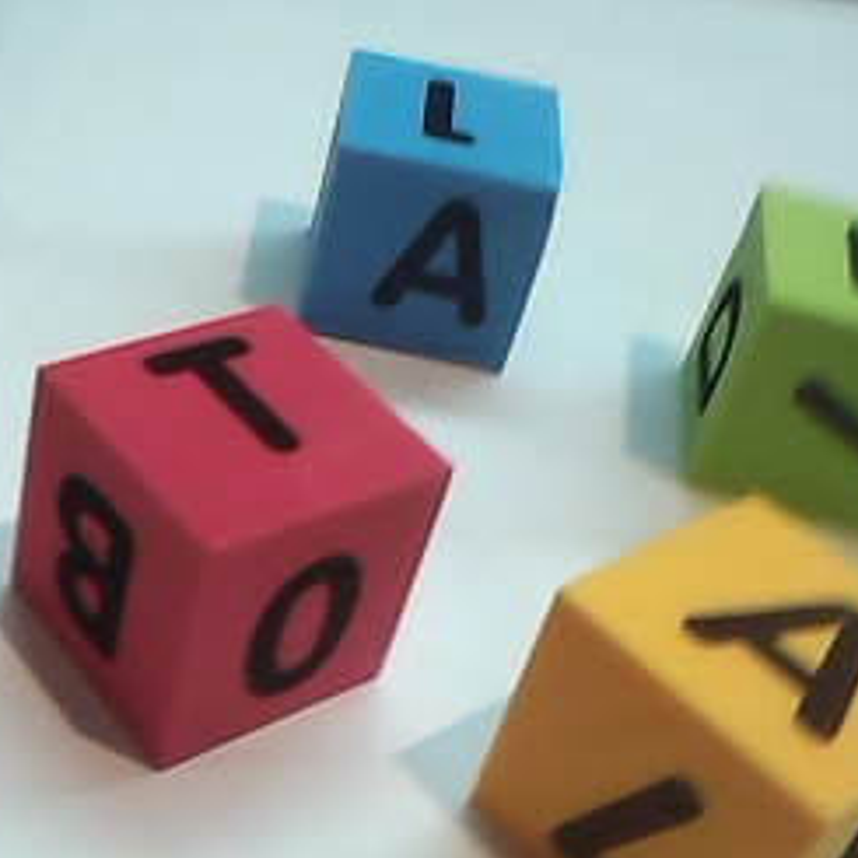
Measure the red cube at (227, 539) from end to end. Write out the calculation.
Physical span ≈ 7.1 cm
Edges: (146, 336), (297, 713)
Span in the image = √((297 − 146)² + (713 − 336)²) = 406 px
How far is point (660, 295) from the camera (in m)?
0.42
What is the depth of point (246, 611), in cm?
25.1
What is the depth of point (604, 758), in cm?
24.5
